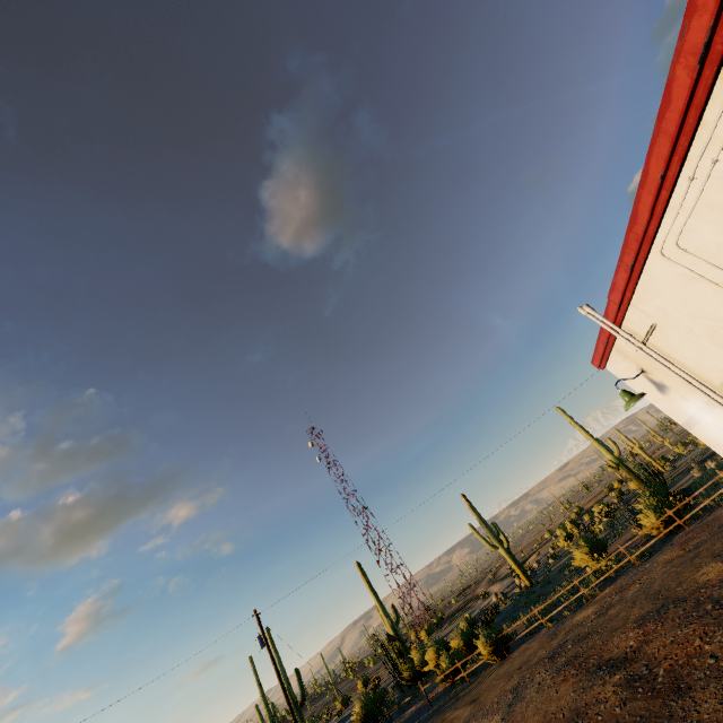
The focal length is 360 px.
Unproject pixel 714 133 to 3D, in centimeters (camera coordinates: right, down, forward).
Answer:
(252, -162, 258)

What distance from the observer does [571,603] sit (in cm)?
1695

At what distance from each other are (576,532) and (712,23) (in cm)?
6156

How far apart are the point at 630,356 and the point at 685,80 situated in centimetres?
485

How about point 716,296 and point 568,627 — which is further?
point 568,627

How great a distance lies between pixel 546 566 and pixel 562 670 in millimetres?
32572

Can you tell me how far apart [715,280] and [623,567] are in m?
19.4

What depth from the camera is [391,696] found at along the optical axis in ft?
94.4

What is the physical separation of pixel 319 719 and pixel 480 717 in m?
77.3

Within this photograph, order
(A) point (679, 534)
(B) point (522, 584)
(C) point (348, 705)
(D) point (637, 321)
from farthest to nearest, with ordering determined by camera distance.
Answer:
1. (C) point (348, 705)
2. (B) point (522, 584)
3. (A) point (679, 534)
4. (D) point (637, 321)

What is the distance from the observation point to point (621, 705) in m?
7.38

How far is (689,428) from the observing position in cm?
646

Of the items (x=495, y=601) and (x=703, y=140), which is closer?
(x=703, y=140)

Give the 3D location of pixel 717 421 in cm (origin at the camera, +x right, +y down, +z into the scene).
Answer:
(543, 92, 551)

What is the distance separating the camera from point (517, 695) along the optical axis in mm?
11750

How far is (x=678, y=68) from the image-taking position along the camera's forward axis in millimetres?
2375

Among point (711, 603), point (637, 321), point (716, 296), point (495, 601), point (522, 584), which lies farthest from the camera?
point (495, 601)

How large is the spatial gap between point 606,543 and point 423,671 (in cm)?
1599

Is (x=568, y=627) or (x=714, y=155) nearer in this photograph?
(x=714, y=155)

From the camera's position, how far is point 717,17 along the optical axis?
204 centimetres

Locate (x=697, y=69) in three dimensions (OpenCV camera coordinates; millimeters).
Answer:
(2135, -1855, 2297)

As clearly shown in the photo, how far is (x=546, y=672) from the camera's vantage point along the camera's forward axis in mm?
11703

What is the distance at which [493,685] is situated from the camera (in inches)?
595
